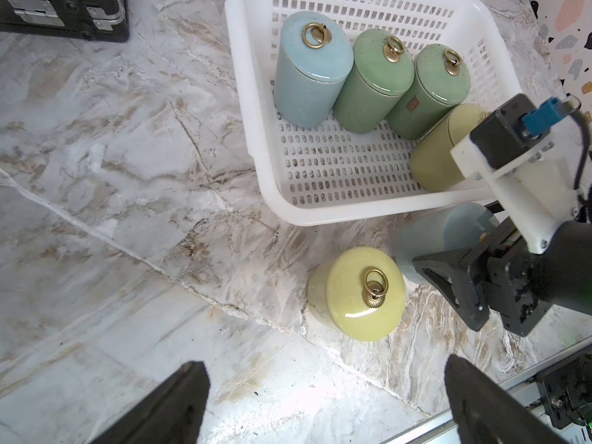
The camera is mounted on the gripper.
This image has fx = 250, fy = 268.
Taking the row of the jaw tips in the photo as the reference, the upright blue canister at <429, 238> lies above it.
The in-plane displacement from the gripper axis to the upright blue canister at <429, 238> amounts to 0.103 m to the right and 0.032 m down.
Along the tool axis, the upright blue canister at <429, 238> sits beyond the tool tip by 0.156 m.
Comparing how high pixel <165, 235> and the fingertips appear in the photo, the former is higher.
